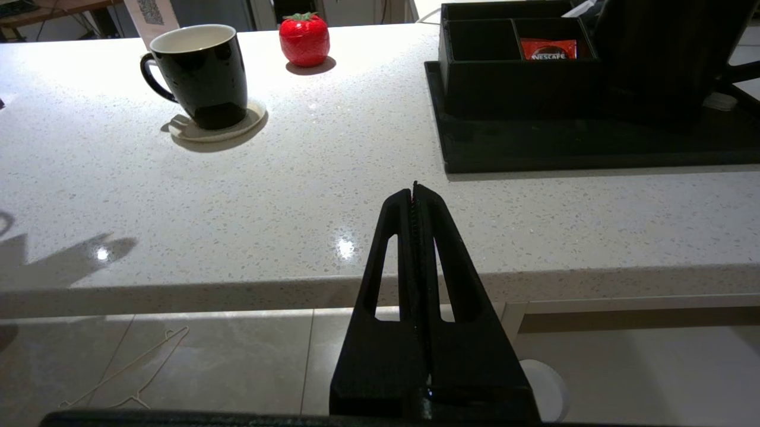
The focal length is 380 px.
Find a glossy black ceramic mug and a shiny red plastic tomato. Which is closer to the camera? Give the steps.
Glossy black ceramic mug: pixel (196, 55), depth ≈ 38.1 cm
Shiny red plastic tomato: pixel (304, 36), depth ≈ 53.7 cm
Comparison: 38.1 < 53.7
Closer: glossy black ceramic mug
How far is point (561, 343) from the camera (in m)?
1.102
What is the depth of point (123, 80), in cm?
57.3
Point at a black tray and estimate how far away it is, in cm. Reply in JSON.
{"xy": [487, 146], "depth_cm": 38.3}
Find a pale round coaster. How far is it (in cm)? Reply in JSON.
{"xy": [186, 131], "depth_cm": 44.7}
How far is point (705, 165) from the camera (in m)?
0.350
